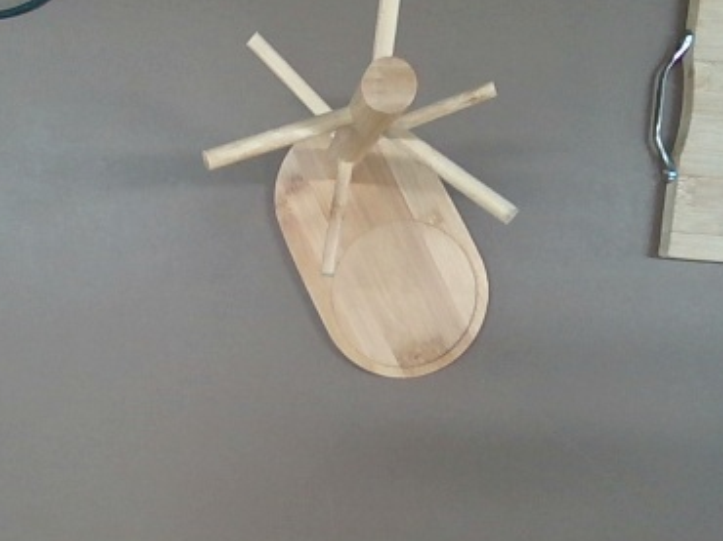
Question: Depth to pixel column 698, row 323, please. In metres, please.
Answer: 0.664 m

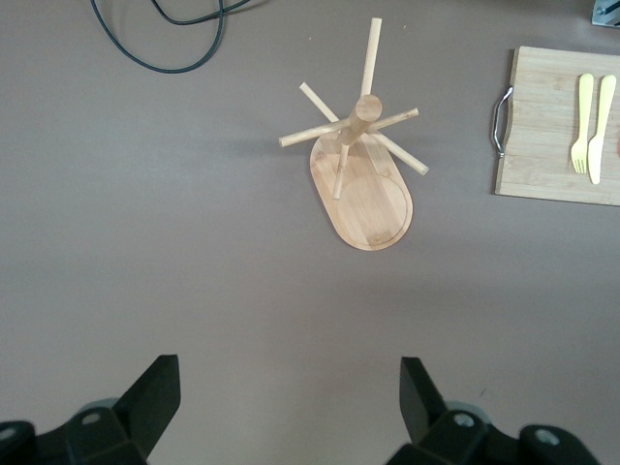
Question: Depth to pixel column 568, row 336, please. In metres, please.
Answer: 0.675 m

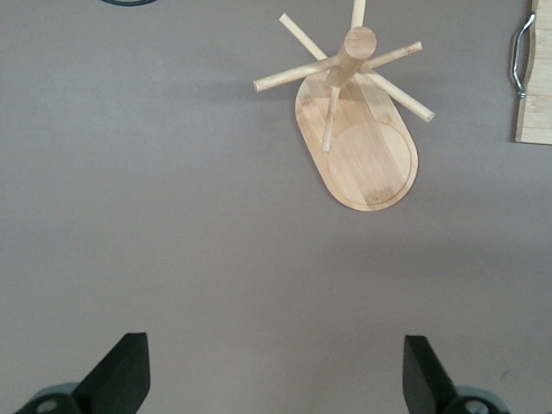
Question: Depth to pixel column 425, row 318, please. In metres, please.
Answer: 0.647 m

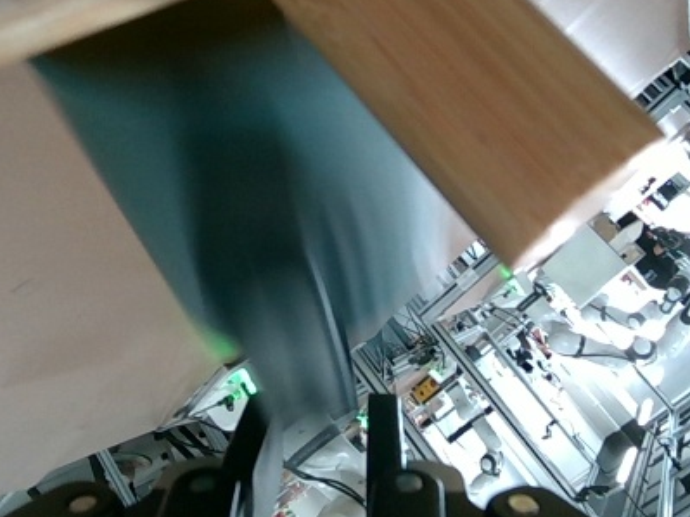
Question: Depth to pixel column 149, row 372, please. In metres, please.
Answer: 0.974 m

